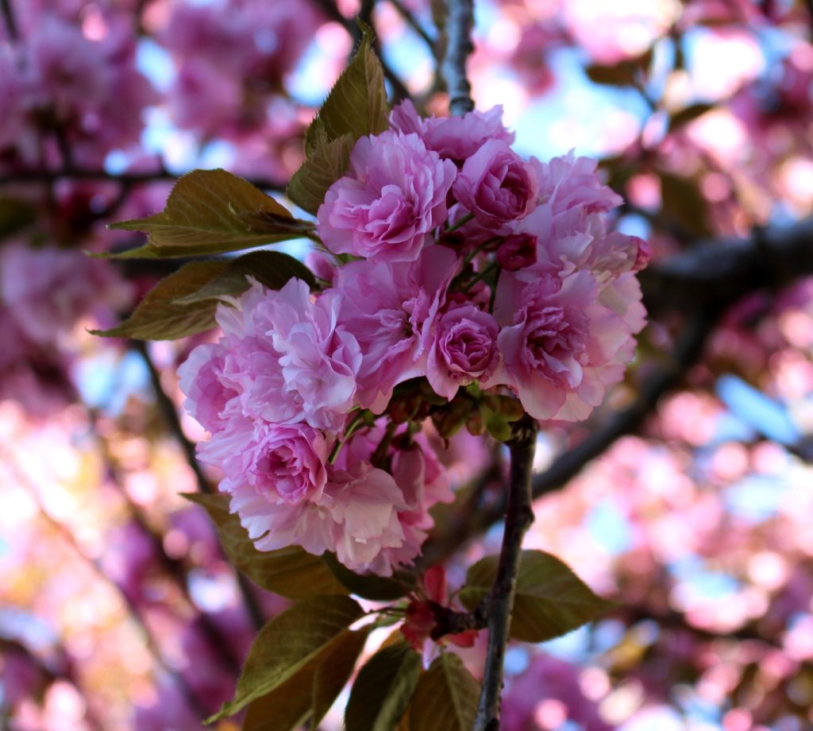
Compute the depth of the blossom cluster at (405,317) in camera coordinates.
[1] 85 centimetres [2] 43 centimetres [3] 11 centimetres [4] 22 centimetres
[2] 43 centimetres
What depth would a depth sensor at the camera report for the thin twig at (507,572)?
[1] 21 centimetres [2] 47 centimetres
[2] 47 centimetres
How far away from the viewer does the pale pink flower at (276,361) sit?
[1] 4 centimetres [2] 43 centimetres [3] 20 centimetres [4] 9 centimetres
[2] 43 centimetres
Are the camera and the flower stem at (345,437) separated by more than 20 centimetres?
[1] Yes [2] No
[1] Yes
